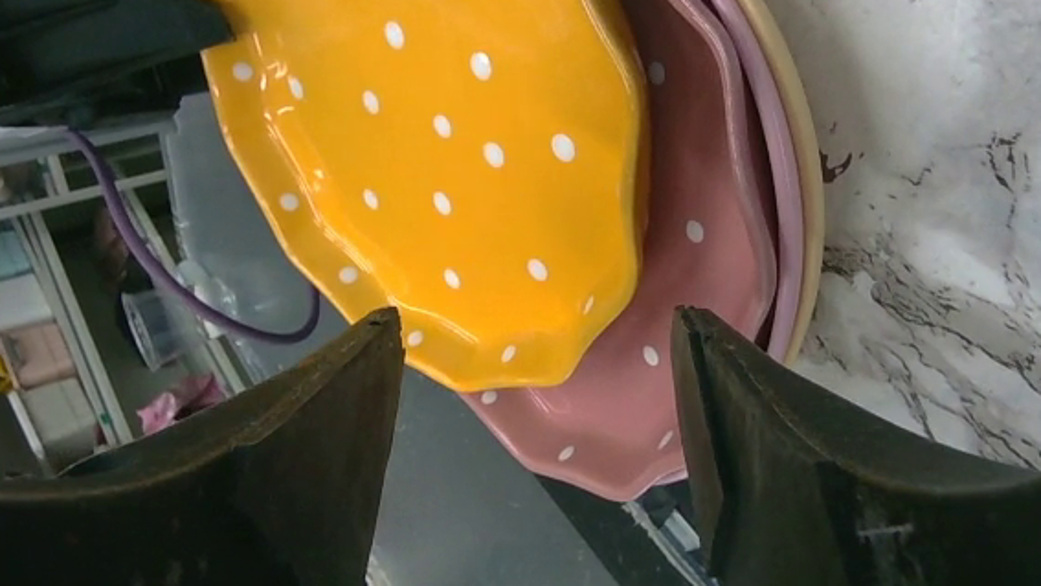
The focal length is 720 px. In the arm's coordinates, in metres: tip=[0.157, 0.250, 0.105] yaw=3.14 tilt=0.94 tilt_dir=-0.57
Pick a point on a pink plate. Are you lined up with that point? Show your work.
Pink plate: pixel (693, 241)
Going straight down, the gripper lands at: (716, 241)
Gap right in the image ≈ -0.008 m
Gap up in the image ≈ -0.004 m
Image right, in the arm's axes = (cos(yaw), sin(yaw)) = (cos(3.14), sin(3.14)) = (-1.000, 0.002)
Image up, in the arm's axes = (-sin(yaw), cos(yaw)) = (-0.002, -1.000)
Move = gap right · image right + gap up · image up = -0.008 · (-1.000, 0.002) + (-0.004) · (-0.002, -1.000) = (0.008, 0.004) m
Goal = tip + move = (0.157, 0.250) + (0.008, 0.004) = (0.165, 0.254) m
Length of the move = √(0.008² + 0.004²) = 0.009 m
Lined up (within 0.02 m)? 0.009 < 0.02, so yes
